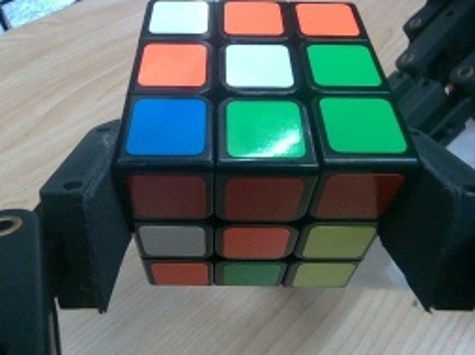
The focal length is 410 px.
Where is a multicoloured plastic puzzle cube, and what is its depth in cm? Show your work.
Position in the image: (266, 163)
Edge pixels: (118, 141), (412, 145)
Size in the image = sqrt((412 - 118)^2 + (145 - 141)^2) = 294 px
Physical size: about 4.9 cm
Distance from the camera = focal length * physical size / size in the image = 410 * 4.9 / 294 = 6.8 cm
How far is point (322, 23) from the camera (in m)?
0.088
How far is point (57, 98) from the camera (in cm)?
32.1
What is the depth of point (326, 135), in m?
0.069
